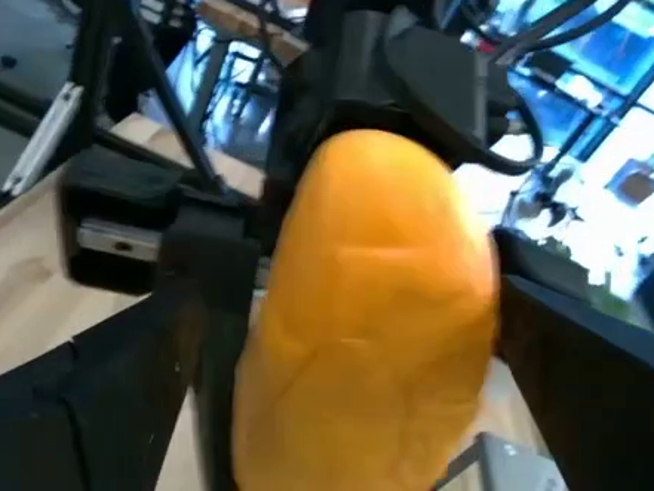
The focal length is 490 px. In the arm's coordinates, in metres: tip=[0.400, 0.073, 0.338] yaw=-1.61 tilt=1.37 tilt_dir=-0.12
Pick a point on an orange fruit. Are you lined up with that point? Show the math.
Orange fruit: at (362, 313)
Going straight down, the gripper lands at: (361, 303)
Gap right in the picture ≈ -0.005 m
Gap up in the picture ≈ -0.015 m
Picture right, in the arm's axes = (cos(yaw), sin(yaw)) = (cos(-1.61), sin(-1.61)) = (-0.039, -0.999)
Picture up, in the arm's axes = (-sin(yaw), cos(yaw)) = (0.999, -0.039)
Move = gap right × picture right + gap up × picture up = -0.005 × (-0.039, -0.999) + (-0.015) × (0.999, -0.039) = (-0.015, 0.006) m
Target = tip + move = (0.400, 0.073) + (-0.015, 0.006) = (0.385, 0.079) m
Length of the move = √((-0.015)² + 0.006²) = 0.016 m
Lined up (within 0.02 m)? 0.016 < 0.02, so yes
